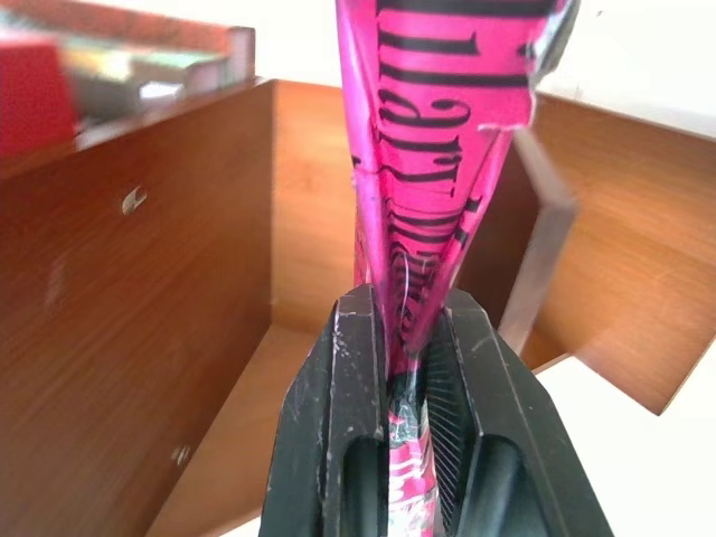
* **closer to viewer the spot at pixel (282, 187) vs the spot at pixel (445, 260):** The spot at pixel (445, 260).
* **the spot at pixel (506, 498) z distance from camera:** 6.0 cm.
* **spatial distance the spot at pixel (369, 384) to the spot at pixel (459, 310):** 2.4 cm.
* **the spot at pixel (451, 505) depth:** 6.8 cm.
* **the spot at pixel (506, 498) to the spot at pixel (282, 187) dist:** 24.4 cm.
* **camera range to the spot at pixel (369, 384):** 6.2 cm.
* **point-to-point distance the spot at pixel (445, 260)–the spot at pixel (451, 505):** 3.8 cm.
